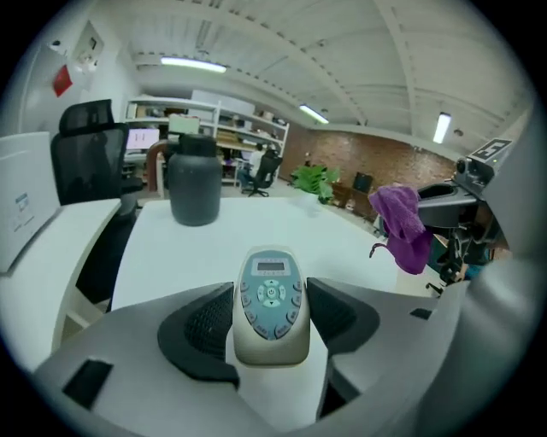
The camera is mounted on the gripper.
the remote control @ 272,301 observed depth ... 0.078 meters.
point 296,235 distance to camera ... 0.373 meters.
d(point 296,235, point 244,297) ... 0.306 meters.
